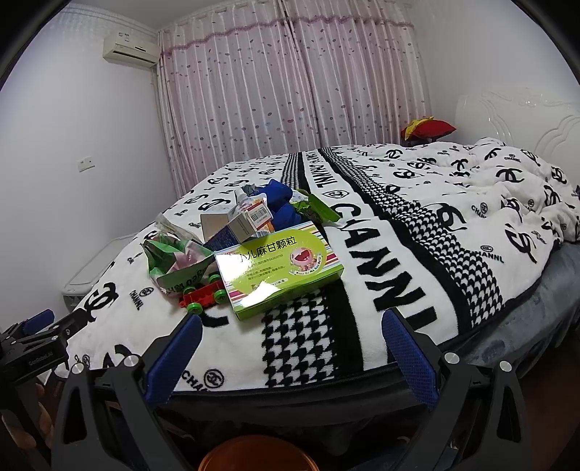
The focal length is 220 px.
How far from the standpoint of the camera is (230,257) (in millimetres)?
263

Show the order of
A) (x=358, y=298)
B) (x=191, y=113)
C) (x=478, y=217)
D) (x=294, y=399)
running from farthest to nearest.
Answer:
1. (x=191, y=113)
2. (x=478, y=217)
3. (x=358, y=298)
4. (x=294, y=399)

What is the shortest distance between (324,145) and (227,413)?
2.35m

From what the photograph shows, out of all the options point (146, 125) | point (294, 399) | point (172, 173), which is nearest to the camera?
point (294, 399)

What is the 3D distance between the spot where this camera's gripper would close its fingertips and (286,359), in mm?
113

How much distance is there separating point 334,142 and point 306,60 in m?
0.98

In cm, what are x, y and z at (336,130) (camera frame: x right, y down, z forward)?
(46.1, -125.6, 203.3)

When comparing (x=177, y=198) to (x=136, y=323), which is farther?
(x=177, y=198)

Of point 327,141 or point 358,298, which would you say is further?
point 327,141

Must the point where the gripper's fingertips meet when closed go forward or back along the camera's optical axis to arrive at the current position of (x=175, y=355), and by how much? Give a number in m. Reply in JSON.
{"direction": "back", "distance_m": 0.051}

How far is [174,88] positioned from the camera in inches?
67.71

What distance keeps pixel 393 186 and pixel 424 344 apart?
1.994 feet

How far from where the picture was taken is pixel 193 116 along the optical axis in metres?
1.94

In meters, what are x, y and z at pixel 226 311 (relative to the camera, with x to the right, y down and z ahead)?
(-0.081, 0.073, 0.258)

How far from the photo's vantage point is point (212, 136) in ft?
6.86

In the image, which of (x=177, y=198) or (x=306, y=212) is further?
(x=177, y=198)

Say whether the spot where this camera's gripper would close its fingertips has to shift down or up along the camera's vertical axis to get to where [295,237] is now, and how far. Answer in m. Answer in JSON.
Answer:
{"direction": "up", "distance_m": 0.056}

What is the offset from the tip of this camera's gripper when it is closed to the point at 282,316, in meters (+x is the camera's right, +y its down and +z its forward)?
(-0.012, 0.037, 0.117)

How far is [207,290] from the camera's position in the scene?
0.27 metres

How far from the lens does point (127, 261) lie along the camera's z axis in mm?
430

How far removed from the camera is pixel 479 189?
46.8 cm

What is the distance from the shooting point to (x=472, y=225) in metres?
0.33

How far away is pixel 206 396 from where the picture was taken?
0.660ft

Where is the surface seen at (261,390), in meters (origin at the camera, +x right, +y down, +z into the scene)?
(-0.032, 0.145, 0.200)

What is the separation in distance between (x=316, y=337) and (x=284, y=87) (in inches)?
93.45

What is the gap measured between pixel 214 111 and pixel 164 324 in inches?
95.20

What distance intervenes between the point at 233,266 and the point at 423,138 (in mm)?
2164
